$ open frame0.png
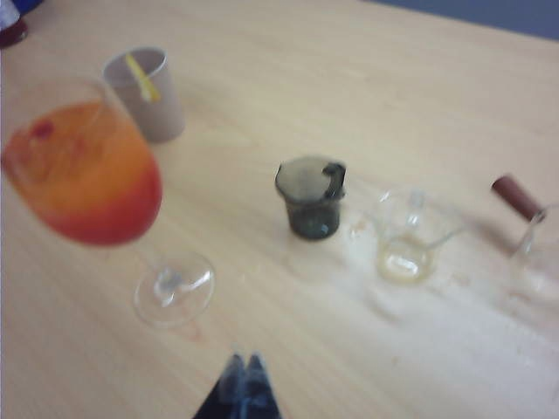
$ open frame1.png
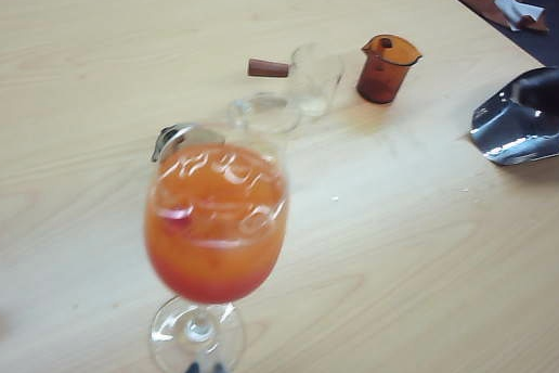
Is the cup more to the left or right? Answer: Right.
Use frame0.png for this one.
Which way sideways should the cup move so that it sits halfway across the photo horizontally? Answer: Right.
